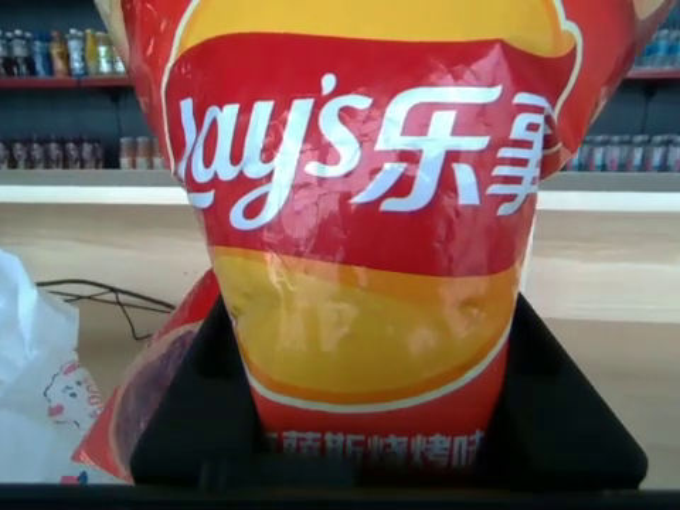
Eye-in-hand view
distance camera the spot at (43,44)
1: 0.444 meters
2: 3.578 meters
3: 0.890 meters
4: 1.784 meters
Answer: 4
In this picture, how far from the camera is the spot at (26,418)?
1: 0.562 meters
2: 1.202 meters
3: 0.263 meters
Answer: 3
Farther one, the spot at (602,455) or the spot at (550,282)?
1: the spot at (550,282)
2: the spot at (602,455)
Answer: 1
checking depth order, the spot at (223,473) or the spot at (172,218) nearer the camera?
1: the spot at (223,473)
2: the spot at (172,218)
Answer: 1
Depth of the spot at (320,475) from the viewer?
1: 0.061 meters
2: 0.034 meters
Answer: 1
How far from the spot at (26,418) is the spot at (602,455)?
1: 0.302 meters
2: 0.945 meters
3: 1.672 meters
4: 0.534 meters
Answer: 1
